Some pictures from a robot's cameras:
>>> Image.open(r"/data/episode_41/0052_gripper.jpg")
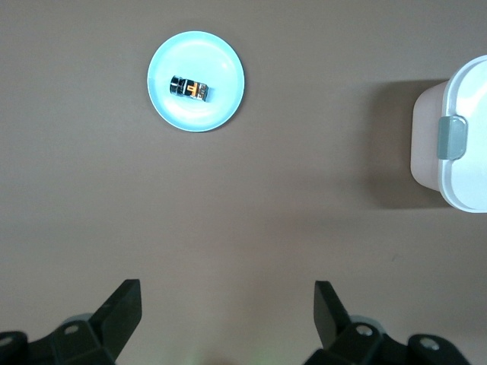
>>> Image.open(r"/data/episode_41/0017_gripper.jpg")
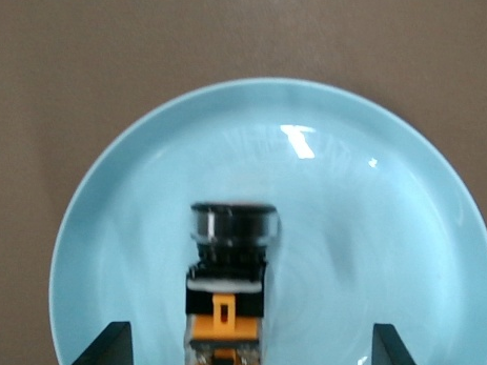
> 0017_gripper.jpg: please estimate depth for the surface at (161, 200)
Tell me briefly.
187 millimetres.
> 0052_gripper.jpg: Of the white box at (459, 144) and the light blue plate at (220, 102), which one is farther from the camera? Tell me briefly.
The light blue plate lies farther out.
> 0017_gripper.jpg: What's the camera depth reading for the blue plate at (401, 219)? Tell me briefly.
171 millimetres from the camera.
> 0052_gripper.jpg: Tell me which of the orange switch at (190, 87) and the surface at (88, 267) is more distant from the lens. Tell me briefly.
My answer is the surface at (88, 267).
